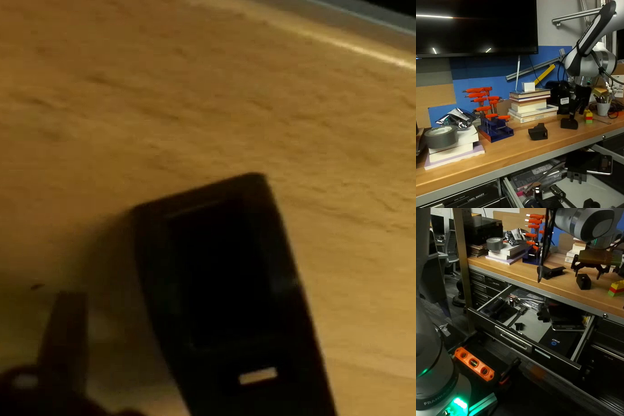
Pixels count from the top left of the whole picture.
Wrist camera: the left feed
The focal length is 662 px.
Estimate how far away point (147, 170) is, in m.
0.207
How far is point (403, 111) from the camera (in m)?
0.198
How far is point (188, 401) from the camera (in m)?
0.206
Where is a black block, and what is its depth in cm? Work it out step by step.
Location: (237, 351)
Endpoints: (159, 346), (306, 302)
Size in pixels = sqrt((306 - 159)^2 + (346 - 302)^2) = 153 px
Physical size: about 4.5 cm
Distance = focal length * physical size / size in pixels = 662 * 4.5 / 153 = 19.5 cm
